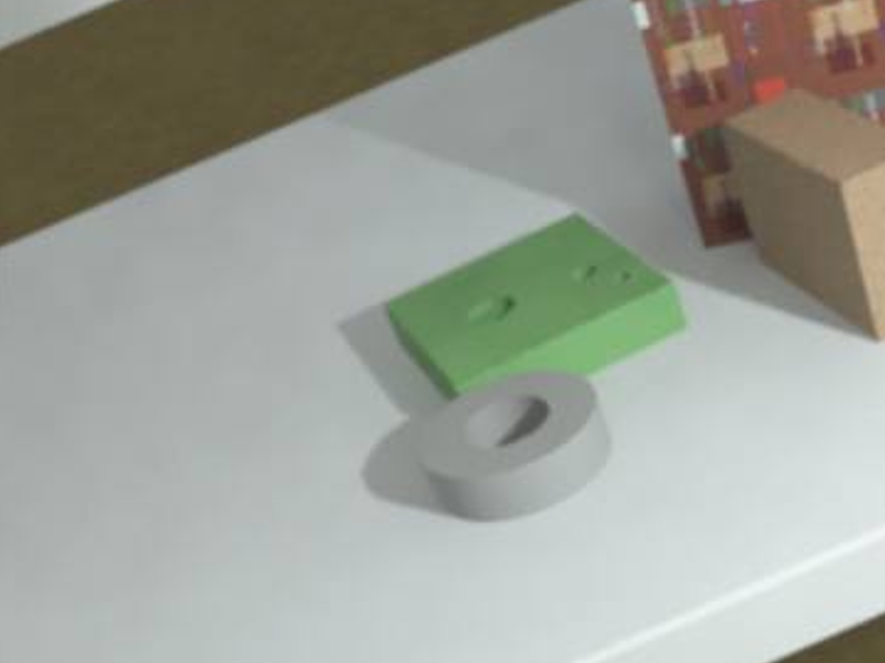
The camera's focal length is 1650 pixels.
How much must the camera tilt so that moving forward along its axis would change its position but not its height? 25°
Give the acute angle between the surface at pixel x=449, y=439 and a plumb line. 89°
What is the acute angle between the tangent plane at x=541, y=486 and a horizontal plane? 90°
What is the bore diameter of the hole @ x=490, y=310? 2.1 cm
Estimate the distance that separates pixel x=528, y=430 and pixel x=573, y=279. 8.3 cm
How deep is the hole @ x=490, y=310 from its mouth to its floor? 0.5 cm
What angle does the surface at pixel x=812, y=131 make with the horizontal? 0°
